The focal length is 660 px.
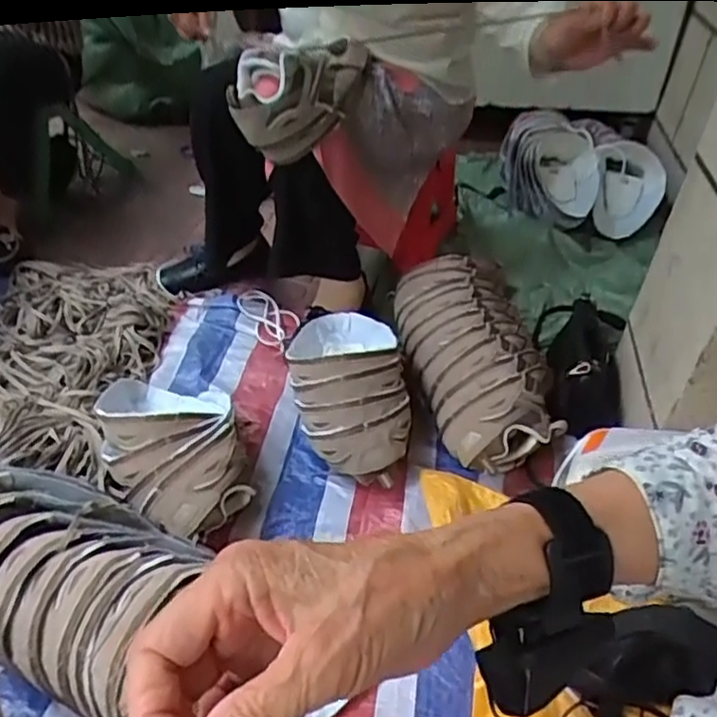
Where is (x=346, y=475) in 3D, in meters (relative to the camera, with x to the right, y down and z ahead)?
(-0.018, 0.177, 1.000)

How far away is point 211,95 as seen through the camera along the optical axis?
0.990m

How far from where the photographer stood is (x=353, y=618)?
0.779 ft

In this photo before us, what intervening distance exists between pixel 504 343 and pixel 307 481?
1.297 ft

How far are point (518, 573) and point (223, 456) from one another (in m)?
0.647

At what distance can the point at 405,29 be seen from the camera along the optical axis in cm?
147.1

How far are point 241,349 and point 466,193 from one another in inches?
33.00

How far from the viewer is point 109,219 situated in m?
1.692

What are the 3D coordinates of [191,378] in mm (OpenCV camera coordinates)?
(-300, 37, 1190)

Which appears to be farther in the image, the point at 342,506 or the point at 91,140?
the point at 91,140

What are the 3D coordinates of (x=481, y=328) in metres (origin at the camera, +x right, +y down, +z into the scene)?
(0.207, -0.050, 1.106)

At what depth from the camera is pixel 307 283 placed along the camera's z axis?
140.7 centimetres

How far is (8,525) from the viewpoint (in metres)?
0.738

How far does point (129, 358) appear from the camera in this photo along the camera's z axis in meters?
1.182

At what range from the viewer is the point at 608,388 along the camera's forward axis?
4.216 ft

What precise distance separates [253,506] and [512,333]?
538mm

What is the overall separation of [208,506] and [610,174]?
176.3cm

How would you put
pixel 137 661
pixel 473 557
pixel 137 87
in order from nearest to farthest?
pixel 137 661 < pixel 473 557 < pixel 137 87

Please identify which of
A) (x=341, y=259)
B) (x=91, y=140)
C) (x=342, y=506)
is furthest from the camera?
(x=91, y=140)

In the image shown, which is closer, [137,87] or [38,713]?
[38,713]

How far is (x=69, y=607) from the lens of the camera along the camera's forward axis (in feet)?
2.245

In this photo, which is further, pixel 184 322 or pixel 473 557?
pixel 184 322

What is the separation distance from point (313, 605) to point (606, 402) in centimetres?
115.5
